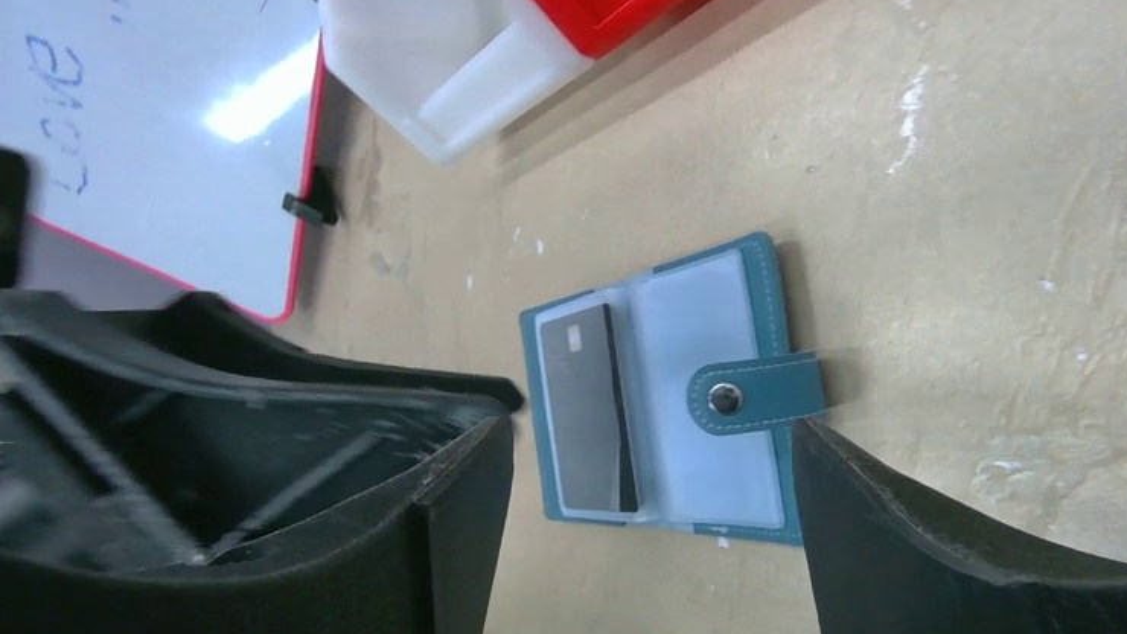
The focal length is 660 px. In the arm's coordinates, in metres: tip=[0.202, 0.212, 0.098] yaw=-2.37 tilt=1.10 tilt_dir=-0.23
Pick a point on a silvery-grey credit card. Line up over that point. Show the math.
Silvery-grey credit card: pixel (576, 337)
Going straight down, the gripper lands at: (853, 403)
Offset right in the picture ≈ -0.123 m
Offset up in the picture ≈ 0.020 m
Picture right, in the arm's axes = (cos(yaw), sin(yaw)) = (cos(-2.37), sin(-2.37)) = (-0.717, -0.697)
Picture up, in the arm's axes = (-sin(yaw), cos(yaw)) = (0.697, -0.717)
Move = offset right × picture right + offset up × picture up = -0.123 × (-0.717, -0.697) + 0.020 × (0.697, -0.717) = (0.102, 0.071) m
Target = tip + move = (0.202, 0.212) + (0.102, 0.071) = (0.304, 0.283) m
Distance to move = √(0.102² + 0.071²) = 0.124 m
Lined up already (within 0.02 m)? 0.124 ≥ 0.02, so no
